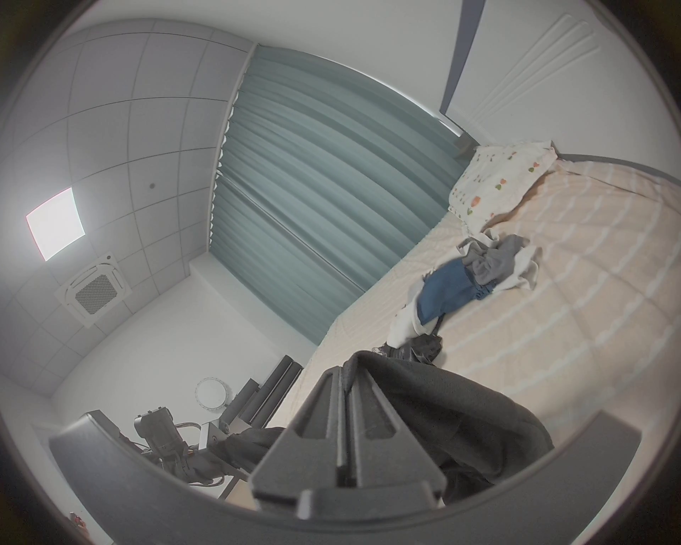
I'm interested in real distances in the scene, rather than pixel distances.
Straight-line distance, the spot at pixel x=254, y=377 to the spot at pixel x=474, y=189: 11 feet.
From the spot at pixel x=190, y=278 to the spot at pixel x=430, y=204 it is 13 feet.
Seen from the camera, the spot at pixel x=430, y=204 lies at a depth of 5 feet.
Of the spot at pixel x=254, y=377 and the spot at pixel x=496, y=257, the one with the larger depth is the spot at pixel x=254, y=377.
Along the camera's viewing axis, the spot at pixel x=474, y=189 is 2 feet out.
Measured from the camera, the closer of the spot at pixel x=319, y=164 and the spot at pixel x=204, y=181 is the spot at pixel x=319, y=164.
